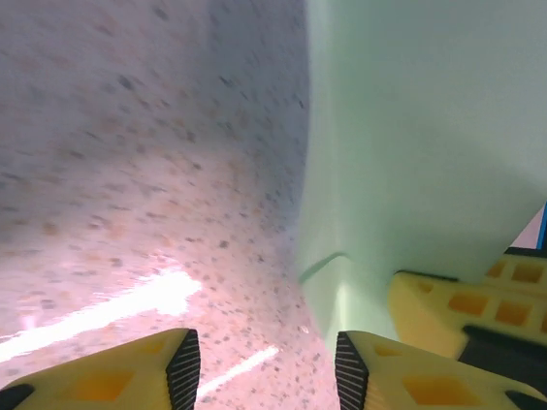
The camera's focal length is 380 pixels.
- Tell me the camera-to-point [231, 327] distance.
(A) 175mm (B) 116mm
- A
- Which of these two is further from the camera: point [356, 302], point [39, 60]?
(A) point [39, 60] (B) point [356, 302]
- B
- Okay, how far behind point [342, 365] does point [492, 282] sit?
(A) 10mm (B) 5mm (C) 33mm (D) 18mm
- C
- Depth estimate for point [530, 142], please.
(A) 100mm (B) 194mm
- A
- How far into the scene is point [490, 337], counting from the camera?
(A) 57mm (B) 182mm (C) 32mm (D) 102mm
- D
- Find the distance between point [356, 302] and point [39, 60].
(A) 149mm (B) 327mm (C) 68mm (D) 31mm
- A
